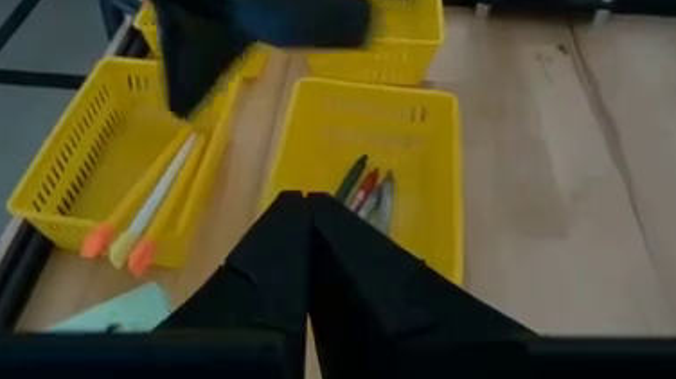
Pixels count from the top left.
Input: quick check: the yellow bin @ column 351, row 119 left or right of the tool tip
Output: right
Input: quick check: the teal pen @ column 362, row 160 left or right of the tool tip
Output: right
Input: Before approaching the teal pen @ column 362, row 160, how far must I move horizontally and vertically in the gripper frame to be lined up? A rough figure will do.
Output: right: 2 inches; down: 5 inches
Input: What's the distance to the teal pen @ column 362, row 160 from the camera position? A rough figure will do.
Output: around 17 inches
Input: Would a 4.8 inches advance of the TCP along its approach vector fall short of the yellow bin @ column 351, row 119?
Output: yes
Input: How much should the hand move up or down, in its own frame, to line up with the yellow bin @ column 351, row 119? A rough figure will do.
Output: down: 3 inches
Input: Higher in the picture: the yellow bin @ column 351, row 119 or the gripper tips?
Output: the yellow bin @ column 351, row 119
